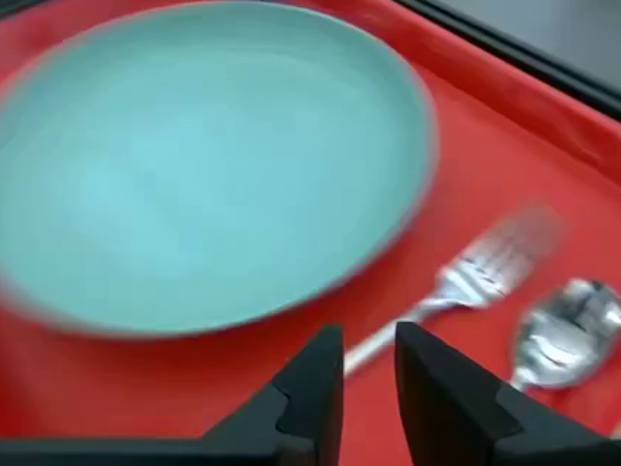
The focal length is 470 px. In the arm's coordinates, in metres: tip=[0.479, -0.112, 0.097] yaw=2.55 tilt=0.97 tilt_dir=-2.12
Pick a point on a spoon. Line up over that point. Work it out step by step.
Spoon: pixel (569, 332)
Where the gripper would land: (363, 443)
Gap right in the image ≈ 0.087 m
Gap up in the image ≈ 0.039 m
Image right, in the arm's axes = (cos(yaw), sin(yaw)) = (cos(2.55), sin(2.55)) = (-0.830, 0.558)
Image up, in the arm's axes = (-sin(yaw), cos(yaw)) = (-0.558, -0.830)
Move = gap right × image right + gap up × image up = 0.087 × (-0.830, 0.558) + 0.039 × (-0.558, -0.830) = (-0.094, 0.016) m
New position = tip + move = (0.479, -0.112) + (-0.094, 0.016) = (0.385, -0.096) m
Length of the move = √((-0.094)² + 0.016²) = 0.095 m
Lined up already (within 0.02 m)? 0.095 ≥ 0.02, so no
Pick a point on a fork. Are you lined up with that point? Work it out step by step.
Fork: pixel (495, 264)
Where the gripper would land: (363, 443)
Gap right in the image ≈ 0.067 m
Gap up in the image ≈ 0.081 m
Image right, in the arm's axes = (cos(yaw), sin(yaw)) = (cos(2.55), sin(2.55)) = (-0.830, 0.558)
Image up, in the arm's axes = (-sin(yaw), cos(yaw)) = (-0.558, -0.830)
Move = gap right × image right + gap up × image up = 0.067 × (-0.830, 0.558) + 0.081 × (-0.558, -0.830) = (-0.101, -0.030) m
New position = tip + move = (0.479, -0.112) + (-0.101, -0.030) = (0.378, -0.142) m
Length of the move = √((-0.101)² + (-0.030)²) = 0.105 m
Lined up (within 0.02 m)? 0.105 ≥ 0.02, so no
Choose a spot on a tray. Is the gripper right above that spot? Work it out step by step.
Tray: pixel (38, 382)
Where the gripper would land: (363, 443)
Gap right in the image ≈ -0.140 m
Gap up in the image ≈ 0.025 m
Image right, in the arm's axes = (cos(yaw), sin(yaw)) = (cos(2.55), sin(2.55)) = (-0.830, 0.558)
Image up, in the arm's axes = (-sin(yaw), cos(yaw)) = (-0.558, -0.830)
Move = gap right × image right + gap up × image up = -0.140 × (-0.830, 0.558) + 0.025 × (-0.558, -0.830) = (0.102, -0.099) m
New position = tip + move = (0.479, -0.112) + (0.102, -0.099) = (0.581, -0.211) m
Length of the move = √(0.102² + (-0.099)²) = 0.142 m
Lined up (within 0.02 m)? 0.142 ≥ 0.02, so no
